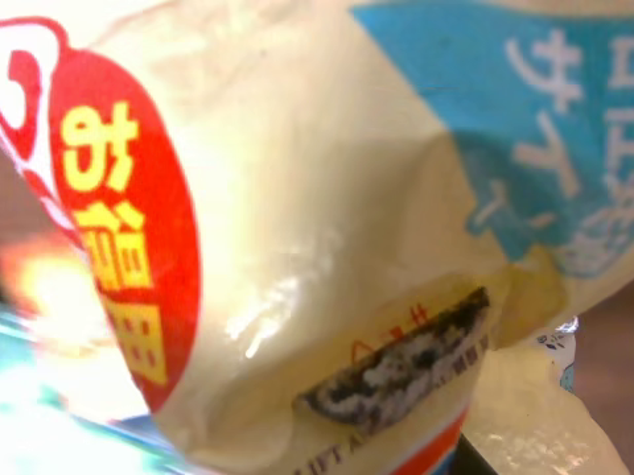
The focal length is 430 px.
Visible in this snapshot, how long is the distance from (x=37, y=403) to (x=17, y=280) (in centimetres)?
5.4

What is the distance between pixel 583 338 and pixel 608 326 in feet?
0.04

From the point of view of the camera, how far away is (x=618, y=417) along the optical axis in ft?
0.56

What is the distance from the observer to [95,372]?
0.17 meters

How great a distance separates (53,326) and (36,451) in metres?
0.06

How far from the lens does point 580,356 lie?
0.17m

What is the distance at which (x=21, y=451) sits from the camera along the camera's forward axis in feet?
0.61

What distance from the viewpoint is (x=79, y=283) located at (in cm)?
16.3

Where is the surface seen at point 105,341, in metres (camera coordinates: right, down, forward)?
(-0.080, 0.039, 0.168)

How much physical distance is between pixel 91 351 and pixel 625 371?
8.35 inches

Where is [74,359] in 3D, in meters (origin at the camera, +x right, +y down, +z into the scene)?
(-0.092, 0.047, 0.170)

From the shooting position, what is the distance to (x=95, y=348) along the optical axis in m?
0.17

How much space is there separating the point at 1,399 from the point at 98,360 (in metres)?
0.05

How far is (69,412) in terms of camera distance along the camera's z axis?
18.1cm

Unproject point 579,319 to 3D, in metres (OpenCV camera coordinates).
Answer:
(0.106, 0.033, 0.164)

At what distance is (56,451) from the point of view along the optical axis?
183 mm

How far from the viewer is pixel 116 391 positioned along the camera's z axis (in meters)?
0.17
